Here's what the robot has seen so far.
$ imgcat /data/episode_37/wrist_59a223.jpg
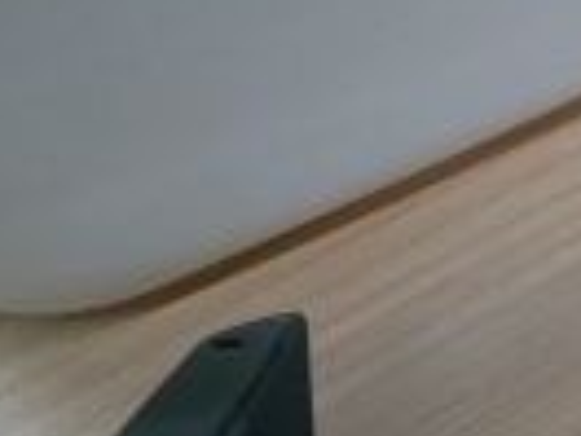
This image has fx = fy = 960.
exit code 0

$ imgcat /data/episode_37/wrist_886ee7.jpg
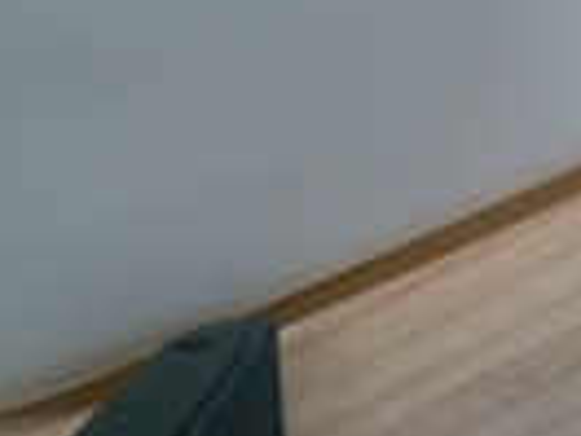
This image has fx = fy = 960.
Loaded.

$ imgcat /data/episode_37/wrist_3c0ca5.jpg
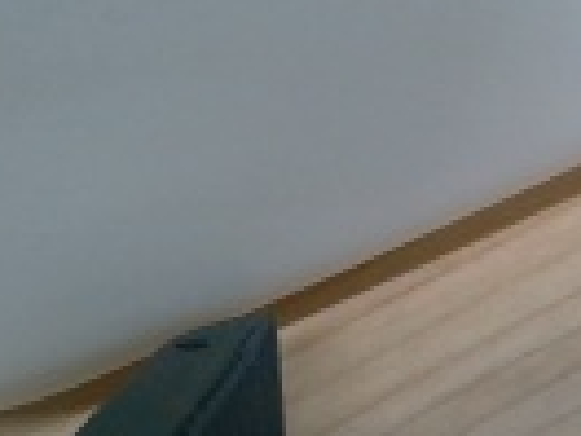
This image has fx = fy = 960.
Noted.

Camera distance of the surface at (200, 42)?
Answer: About 3.2 in.
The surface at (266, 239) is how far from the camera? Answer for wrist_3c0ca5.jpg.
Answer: About 3.9 in.
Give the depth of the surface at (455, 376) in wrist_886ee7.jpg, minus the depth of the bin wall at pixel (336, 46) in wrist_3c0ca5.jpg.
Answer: 0.9 in.
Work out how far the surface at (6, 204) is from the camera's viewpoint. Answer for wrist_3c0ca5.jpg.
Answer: About 3.5 in.
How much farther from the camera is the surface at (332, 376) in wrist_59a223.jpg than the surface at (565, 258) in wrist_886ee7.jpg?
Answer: 1.2 in.
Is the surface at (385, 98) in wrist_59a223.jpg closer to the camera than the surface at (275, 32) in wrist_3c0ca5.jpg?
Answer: No.
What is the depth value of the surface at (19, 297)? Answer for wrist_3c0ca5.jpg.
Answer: About 3.8 in.
